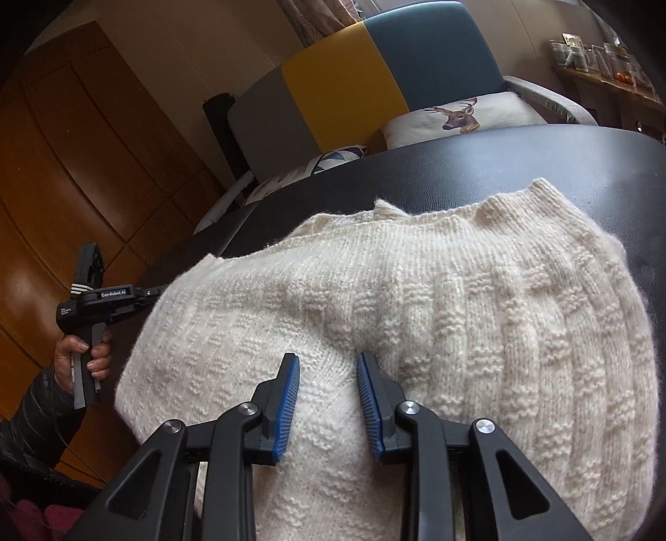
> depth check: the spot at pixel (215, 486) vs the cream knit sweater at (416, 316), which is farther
cream knit sweater at (416, 316)
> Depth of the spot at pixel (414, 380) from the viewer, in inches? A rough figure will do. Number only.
4
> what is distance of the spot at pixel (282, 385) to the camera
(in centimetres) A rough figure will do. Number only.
9
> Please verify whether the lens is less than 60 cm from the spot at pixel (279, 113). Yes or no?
No.
